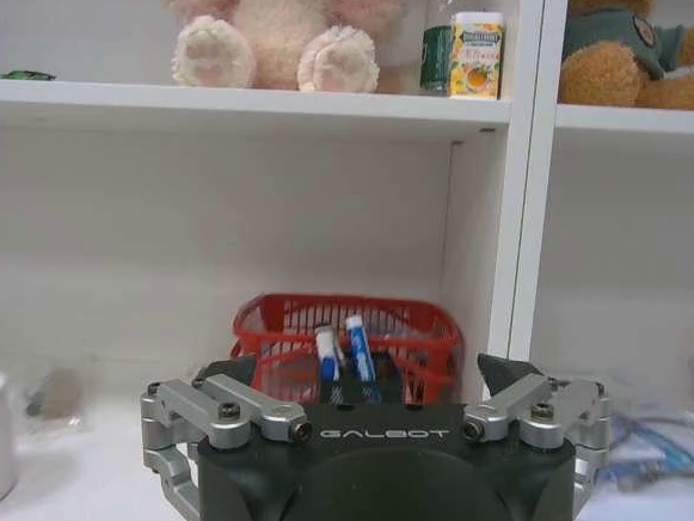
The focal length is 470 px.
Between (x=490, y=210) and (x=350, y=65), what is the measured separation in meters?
0.182

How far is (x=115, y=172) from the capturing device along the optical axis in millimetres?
636

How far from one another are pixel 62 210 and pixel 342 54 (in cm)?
47.5

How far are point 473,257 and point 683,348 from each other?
409 mm

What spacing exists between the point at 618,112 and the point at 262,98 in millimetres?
296

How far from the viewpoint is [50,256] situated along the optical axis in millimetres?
658

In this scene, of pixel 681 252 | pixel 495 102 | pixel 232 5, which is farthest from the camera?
pixel 681 252

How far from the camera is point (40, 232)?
0.653 meters

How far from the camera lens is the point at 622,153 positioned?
586 millimetres

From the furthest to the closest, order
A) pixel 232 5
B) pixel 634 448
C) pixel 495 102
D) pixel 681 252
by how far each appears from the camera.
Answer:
pixel 681 252, pixel 232 5, pixel 634 448, pixel 495 102

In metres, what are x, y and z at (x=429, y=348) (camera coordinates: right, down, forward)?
(0.085, 0.091, 0.485)

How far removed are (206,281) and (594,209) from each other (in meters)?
0.543

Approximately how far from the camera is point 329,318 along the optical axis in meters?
0.650

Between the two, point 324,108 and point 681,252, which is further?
point 681,252

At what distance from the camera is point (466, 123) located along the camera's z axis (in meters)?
0.411

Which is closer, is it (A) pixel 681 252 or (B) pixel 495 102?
(B) pixel 495 102

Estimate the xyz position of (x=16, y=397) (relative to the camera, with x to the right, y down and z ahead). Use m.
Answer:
(-0.394, 0.163, 0.554)

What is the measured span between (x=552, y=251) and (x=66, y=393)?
25.15 inches

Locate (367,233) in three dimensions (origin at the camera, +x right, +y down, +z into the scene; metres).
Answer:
(0.028, -0.037, 0.644)

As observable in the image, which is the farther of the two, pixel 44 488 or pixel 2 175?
pixel 2 175

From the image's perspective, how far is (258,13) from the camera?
46.9 cm

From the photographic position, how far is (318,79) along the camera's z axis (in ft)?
1.347

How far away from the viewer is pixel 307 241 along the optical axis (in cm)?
64.7
